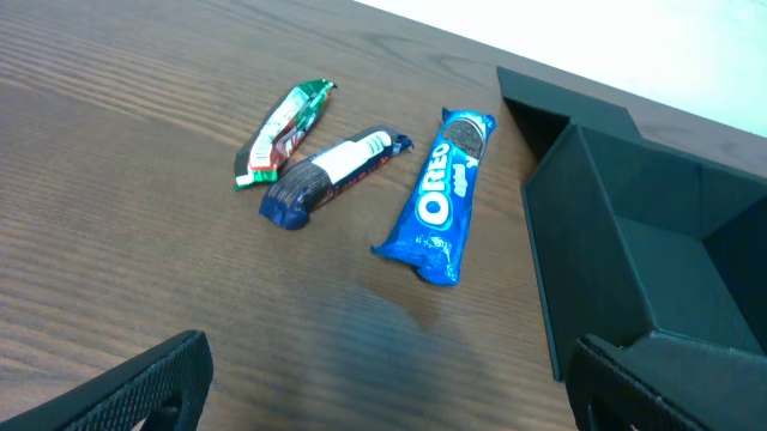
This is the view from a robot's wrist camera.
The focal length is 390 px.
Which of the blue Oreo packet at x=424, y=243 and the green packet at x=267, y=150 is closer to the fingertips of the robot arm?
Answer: blue Oreo packet
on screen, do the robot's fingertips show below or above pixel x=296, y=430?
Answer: above
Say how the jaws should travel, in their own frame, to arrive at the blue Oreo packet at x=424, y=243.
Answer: right 2.5 cm; down 5.3 cm; forward 14.5 cm
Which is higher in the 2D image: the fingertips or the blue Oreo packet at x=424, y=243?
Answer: the blue Oreo packet at x=424, y=243
